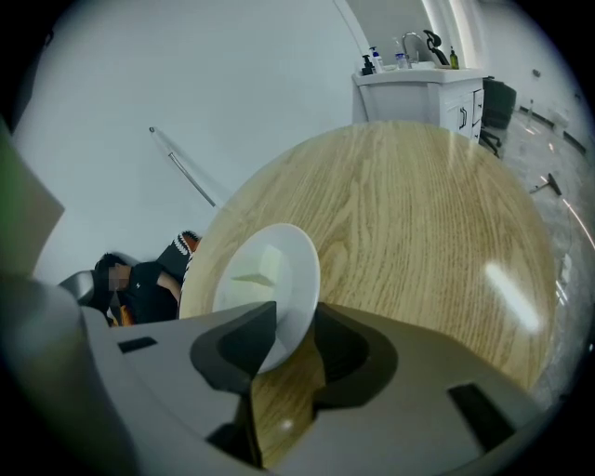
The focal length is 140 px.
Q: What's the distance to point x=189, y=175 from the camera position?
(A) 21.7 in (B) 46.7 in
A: A
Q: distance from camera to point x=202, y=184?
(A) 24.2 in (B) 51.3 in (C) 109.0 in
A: A
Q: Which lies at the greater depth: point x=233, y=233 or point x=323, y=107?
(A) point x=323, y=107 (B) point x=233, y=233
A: A
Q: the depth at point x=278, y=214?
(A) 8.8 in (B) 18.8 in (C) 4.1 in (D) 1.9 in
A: A
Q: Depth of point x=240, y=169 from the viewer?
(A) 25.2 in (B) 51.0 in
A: A
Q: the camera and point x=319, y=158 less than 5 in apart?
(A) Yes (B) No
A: B
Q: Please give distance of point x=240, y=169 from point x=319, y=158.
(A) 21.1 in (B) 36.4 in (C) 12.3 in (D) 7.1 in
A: A
